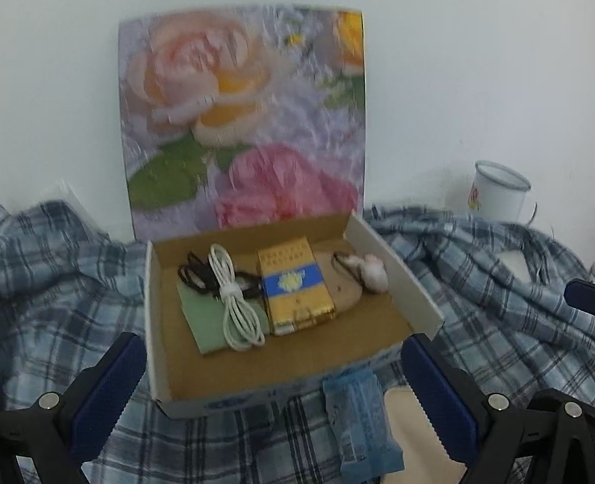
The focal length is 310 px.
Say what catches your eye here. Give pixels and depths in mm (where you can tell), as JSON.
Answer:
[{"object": "flat green pouch", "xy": [204, 323], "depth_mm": 262}, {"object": "coiled white cable", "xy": [235, 309]}, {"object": "coiled black cable", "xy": [196, 276]}, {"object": "gold-and-blue packet", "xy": [294, 291], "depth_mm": 272}, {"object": "shallow open cardboard box", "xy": [419, 303], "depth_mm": 273}]

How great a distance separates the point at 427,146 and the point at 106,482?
0.59 m

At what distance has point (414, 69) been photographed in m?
0.39

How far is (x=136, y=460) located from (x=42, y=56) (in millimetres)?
472

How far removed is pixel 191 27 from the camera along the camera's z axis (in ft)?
0.92

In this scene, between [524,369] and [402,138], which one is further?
[402,138]

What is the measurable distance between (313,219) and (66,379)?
312 millimetres

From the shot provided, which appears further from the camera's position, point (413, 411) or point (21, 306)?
point (21, 306)

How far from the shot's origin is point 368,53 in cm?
36.1

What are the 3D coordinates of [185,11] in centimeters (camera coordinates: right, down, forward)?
(-12.5, -27.2, 27.0)

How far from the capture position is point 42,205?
0.966 feet

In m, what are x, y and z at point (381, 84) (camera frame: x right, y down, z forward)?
(0.126, -0.227, 0.393)

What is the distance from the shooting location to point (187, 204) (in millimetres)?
355

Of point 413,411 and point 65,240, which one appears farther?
point 65,240

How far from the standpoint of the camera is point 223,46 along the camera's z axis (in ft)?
0.97

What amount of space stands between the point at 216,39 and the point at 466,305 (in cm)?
41.3

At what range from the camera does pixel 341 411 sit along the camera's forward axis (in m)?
0.19

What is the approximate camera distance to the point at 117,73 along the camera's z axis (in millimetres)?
296
